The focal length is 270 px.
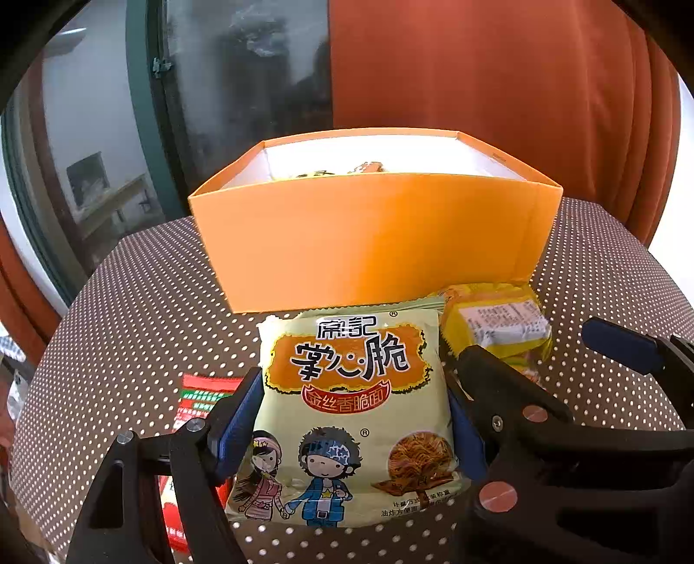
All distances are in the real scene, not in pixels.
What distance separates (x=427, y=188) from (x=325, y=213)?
6.4 cm

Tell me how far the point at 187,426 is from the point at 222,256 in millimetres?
138

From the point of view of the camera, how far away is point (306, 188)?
14.4 cm

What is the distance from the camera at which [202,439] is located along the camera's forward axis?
6.3 cm

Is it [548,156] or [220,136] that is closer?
[548,156]

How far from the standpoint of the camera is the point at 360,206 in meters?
0.153

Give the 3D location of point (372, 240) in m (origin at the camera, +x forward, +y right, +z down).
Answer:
(0.172, 0.015, -0.040)

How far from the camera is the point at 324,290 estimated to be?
204 millimetres

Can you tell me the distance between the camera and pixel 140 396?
0.536ft

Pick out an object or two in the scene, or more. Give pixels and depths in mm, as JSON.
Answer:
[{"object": "noodle snack bag", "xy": [354, 417], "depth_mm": 82}, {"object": "orange box", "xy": [373, 239], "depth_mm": 171}]

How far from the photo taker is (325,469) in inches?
2.85

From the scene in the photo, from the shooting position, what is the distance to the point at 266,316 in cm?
22.2

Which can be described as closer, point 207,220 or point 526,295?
point 207,220

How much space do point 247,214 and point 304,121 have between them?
481 mm

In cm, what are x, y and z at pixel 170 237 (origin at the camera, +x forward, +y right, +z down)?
(37.0, -30.5, -10.9)

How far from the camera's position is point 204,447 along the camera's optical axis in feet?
0.204

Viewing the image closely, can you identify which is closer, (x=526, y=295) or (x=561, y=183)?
(x=526, y=295)

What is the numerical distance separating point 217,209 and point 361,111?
31.2cm
